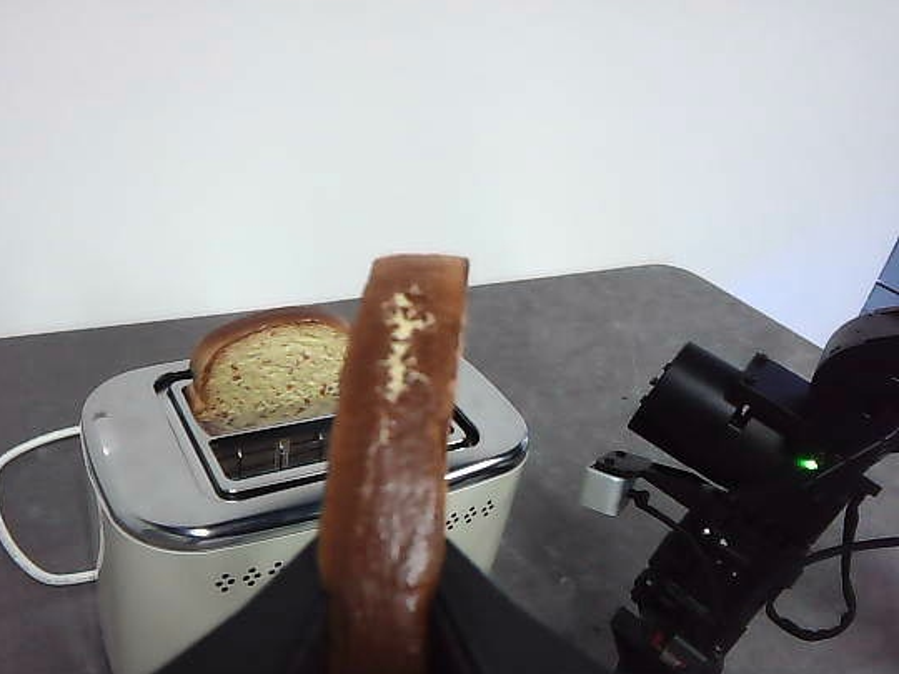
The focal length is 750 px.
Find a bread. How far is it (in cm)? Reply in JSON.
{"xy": [263, 368], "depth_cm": 44.7}
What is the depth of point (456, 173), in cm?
95.2
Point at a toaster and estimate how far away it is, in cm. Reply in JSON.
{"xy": [205, 515], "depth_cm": 36.6}
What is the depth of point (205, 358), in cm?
43.2
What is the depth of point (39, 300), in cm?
80.0
